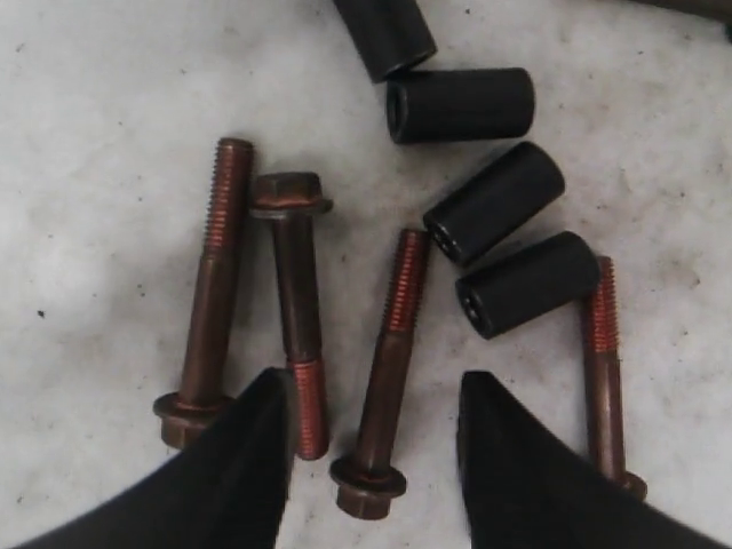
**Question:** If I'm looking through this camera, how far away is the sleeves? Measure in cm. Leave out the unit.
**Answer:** 13

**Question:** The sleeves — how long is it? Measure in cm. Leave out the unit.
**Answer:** 3

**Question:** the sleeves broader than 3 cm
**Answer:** Nope

